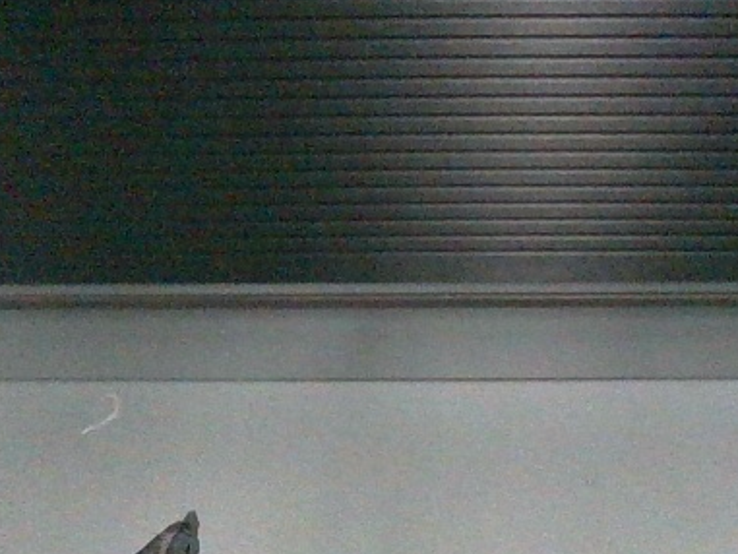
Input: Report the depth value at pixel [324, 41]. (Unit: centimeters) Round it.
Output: Roughly 96 centimeters.
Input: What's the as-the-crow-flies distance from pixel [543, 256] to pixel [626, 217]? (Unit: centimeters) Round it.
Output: Roughly 12 centimeters.
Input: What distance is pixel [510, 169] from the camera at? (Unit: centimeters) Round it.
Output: Roughly 99 centimeters.
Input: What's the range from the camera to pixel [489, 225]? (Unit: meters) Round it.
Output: Roughly 1.02 meters.
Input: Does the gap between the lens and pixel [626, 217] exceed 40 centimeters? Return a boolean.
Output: True
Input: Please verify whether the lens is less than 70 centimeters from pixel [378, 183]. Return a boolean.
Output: False
